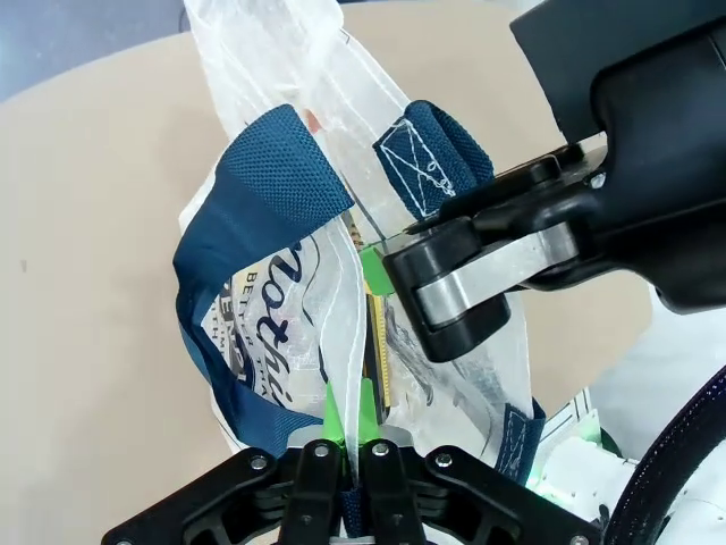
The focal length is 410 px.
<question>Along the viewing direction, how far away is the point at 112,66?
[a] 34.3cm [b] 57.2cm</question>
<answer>a</answer>
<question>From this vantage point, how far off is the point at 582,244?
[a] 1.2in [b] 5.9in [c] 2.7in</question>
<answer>c</answer>
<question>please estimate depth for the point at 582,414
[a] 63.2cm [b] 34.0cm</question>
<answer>a</answer>
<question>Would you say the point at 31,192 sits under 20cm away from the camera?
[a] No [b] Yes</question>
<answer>a</answer>
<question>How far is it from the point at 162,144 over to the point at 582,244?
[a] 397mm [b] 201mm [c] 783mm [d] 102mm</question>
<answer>a</answer>
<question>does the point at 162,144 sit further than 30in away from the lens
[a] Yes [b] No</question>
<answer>b</answer>
